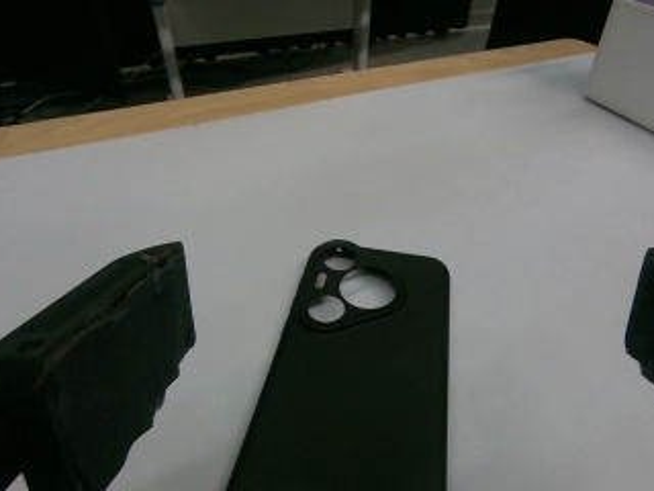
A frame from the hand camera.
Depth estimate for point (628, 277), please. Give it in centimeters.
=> about 24.8 cm
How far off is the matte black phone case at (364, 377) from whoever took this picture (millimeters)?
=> about 189 mm
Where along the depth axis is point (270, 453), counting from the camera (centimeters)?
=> about 16.6 cm
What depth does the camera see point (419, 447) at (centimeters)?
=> about 16.7 cm
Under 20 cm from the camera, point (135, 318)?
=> yes
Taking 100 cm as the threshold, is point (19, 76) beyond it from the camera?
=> yes
